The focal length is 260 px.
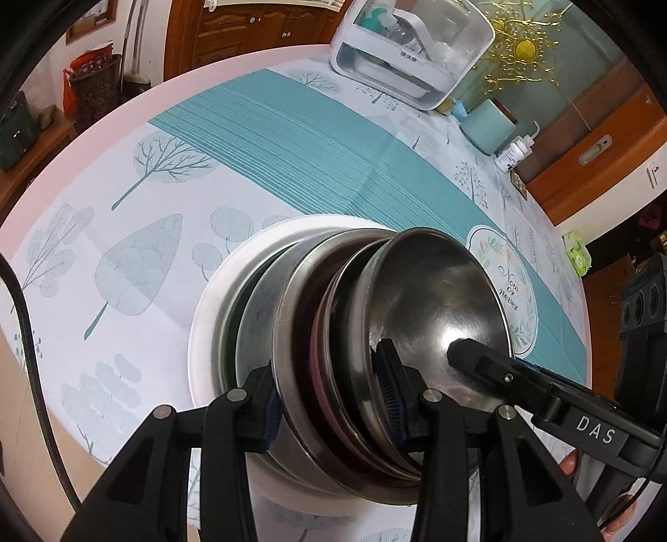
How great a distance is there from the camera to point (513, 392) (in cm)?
9.8

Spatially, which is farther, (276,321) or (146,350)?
(146,350)

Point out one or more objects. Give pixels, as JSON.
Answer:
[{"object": "table", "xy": [124, 168]}]

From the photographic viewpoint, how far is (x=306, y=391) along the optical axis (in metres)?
0.093

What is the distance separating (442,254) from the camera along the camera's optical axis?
0.419 feet

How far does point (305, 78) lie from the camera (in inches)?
12.73

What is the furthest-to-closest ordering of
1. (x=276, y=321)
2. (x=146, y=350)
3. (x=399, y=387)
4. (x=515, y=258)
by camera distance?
(x=515, y=258)
(x=146, y=350)
(x=276, y=321)
(x=399, y=387)

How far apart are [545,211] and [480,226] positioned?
57.3 centimetres

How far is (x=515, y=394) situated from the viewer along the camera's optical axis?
0.097m

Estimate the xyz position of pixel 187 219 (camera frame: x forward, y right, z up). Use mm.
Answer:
(171, -111, 49)

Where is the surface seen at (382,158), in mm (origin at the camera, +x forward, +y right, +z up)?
(293, 65, 157)

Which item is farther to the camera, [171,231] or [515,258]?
[515,258]

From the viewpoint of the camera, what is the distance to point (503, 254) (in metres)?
0.336

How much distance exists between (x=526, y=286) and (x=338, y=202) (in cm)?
34.7

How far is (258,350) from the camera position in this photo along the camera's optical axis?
12.5 cm

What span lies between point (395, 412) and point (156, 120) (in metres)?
0.330

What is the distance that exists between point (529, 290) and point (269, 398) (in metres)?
0.440

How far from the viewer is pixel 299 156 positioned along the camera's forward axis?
24.0 centimetres
